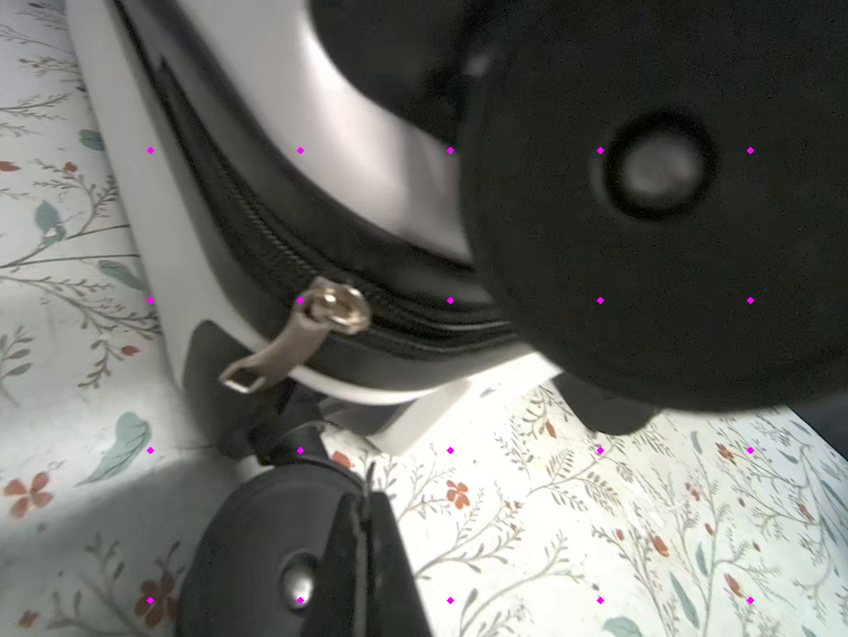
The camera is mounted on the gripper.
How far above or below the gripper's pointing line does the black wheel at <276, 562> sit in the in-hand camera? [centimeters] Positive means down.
+2.7
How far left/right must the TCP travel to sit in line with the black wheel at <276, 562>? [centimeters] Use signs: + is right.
-2.1
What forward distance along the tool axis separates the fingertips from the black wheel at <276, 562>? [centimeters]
0.9
